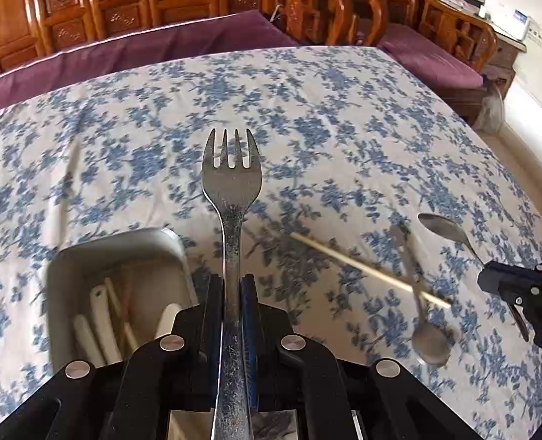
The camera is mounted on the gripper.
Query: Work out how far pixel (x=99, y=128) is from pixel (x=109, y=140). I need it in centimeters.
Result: 3.8 centimeters
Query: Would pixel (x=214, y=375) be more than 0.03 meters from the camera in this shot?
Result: yes
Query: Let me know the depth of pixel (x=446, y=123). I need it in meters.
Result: 0.488 meters
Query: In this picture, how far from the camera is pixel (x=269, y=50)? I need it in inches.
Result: 22.6 inches
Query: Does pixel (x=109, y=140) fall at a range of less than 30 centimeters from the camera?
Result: no
